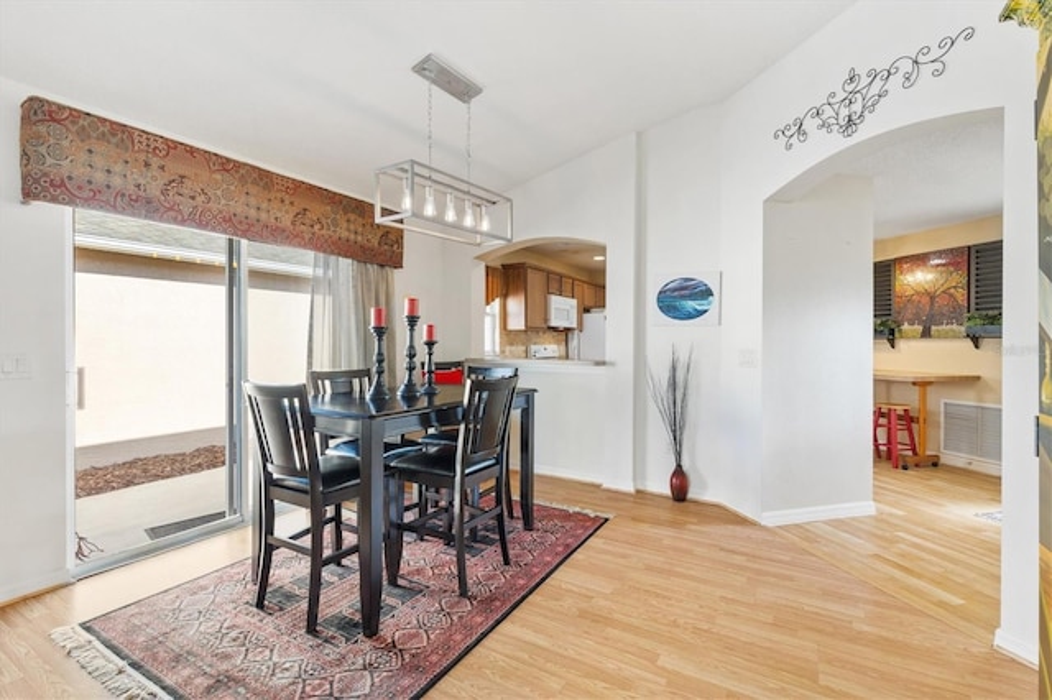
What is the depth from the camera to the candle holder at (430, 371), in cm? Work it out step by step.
Edge pixels: (430, 341), (429, 394)
Real span parallel to the image plane ≈ 34.2 cm
Apparent span = sqrt((430 - 429)^2 + (394 - 341)^2) = 53 px
Focal length ≈ 470 px
Distance = focal length * real span / apparent span = 470 * 34.2 / 53 = 303.3 cm
